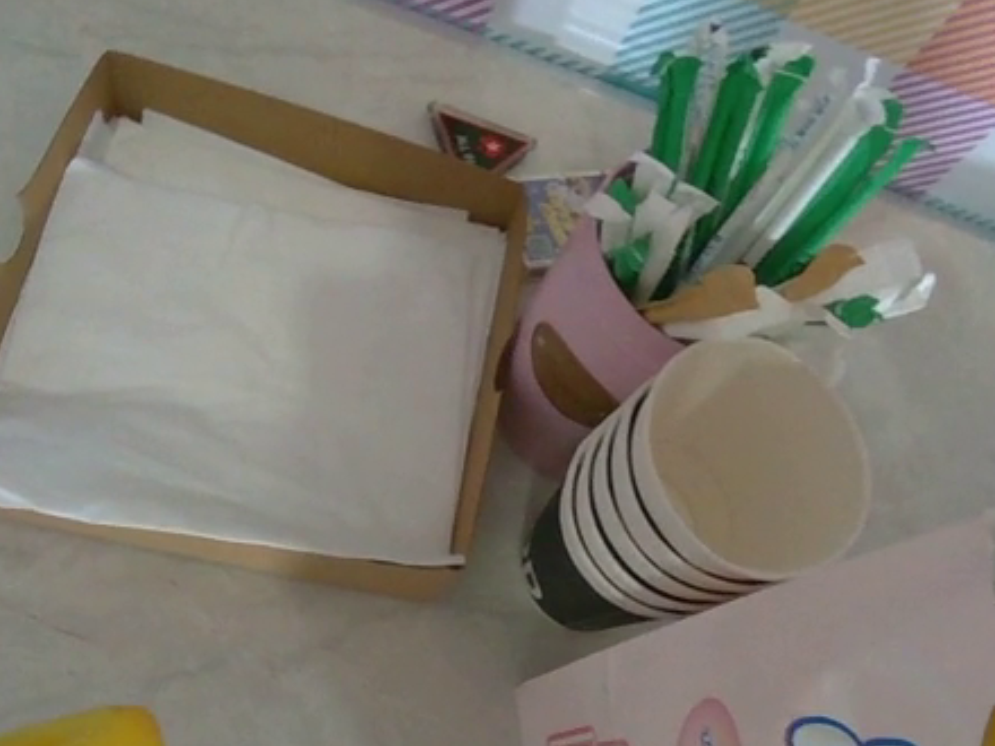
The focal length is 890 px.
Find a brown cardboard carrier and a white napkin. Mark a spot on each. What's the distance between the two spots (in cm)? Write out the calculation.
Brown cardboard carrier: at (127, 87), depth: about 42.9 cm
White napkin: at (222, 369), depth: about 39.1 cm
Difference across the image: about 15.3 cm
Depth difference = 42.9 - 39.1 = 3.8 cm
Total distance = sqrt(difference across the image^2 + depth difference^2) = sqrt(15.3^2 + 3.8^2) = 15.8 cm
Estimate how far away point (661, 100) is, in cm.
34.1
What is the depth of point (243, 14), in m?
0.517
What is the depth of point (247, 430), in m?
0.377
